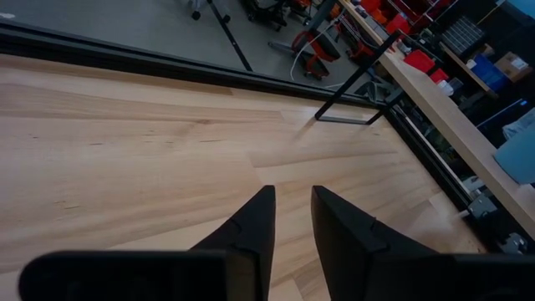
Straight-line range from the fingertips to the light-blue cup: three hundred ninety-six millimetres.
